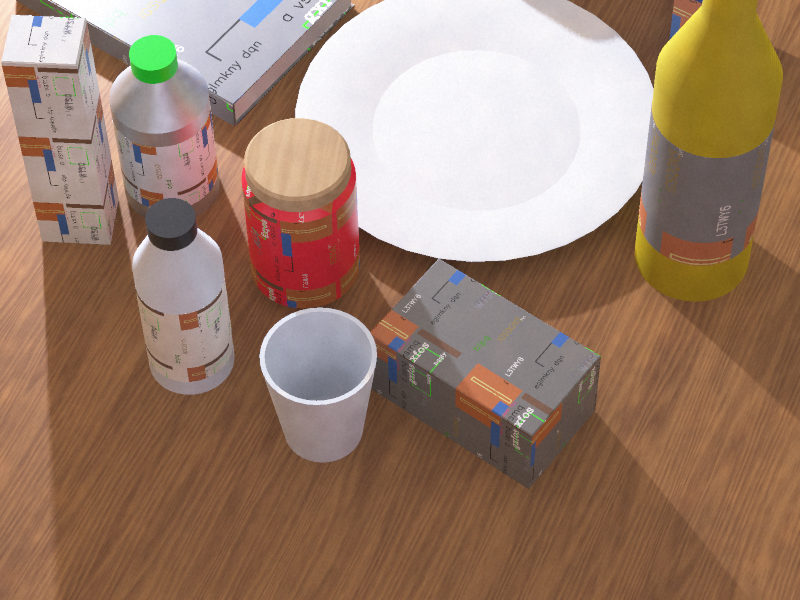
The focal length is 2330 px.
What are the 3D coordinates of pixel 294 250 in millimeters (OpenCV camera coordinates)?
(-67, -31, 1473)

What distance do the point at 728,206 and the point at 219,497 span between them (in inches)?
14.37

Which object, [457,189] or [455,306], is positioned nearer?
[455,306]

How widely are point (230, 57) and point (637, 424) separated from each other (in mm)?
396

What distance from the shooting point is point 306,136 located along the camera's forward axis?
4.799ft

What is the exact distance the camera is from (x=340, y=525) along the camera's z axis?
1.436 meters

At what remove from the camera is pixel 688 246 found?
1484mm

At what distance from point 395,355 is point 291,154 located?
0.465ft

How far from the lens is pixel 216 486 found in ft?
4.769

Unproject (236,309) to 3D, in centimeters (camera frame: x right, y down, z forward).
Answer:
(-10.8, 0.6, 153.2)

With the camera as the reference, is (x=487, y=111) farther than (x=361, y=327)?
Yes

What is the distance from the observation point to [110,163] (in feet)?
5.075

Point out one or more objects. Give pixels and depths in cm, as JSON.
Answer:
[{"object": "bottle", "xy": [183, 301], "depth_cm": 141.0}, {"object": "box", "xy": [61, 128], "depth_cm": 146.5}]

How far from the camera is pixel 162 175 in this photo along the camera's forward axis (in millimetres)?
1531

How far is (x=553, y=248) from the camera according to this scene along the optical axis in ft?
5.035

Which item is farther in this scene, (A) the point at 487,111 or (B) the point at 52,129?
(A) the point at 487,111

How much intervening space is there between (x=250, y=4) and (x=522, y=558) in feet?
1.551

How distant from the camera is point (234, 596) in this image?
1.409m
